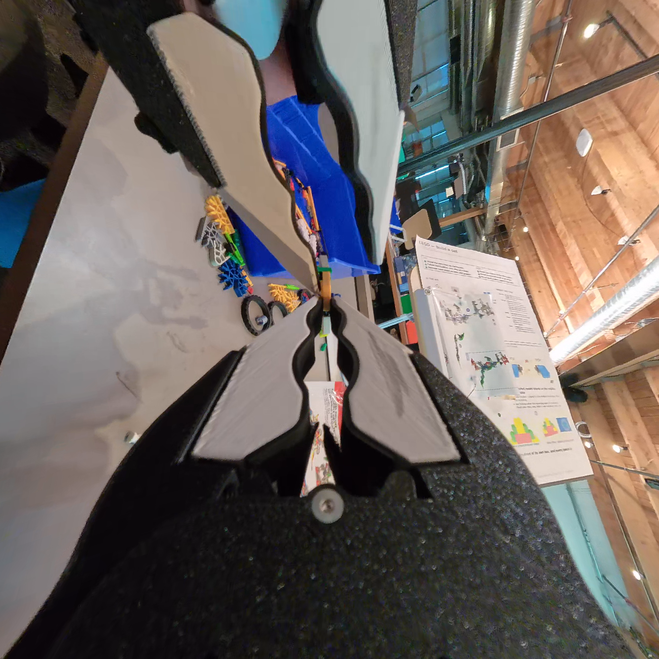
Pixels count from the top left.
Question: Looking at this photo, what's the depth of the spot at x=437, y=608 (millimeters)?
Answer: 40

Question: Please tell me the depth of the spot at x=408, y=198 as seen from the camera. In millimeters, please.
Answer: 2661

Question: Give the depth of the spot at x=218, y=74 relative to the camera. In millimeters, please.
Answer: 83

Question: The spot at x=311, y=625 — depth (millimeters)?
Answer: 38

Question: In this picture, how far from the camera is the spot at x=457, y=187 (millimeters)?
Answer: 2314

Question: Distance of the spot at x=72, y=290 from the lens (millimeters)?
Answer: 155

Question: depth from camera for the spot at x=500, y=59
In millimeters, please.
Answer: 4248

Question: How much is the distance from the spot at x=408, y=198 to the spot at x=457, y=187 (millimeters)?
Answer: 468

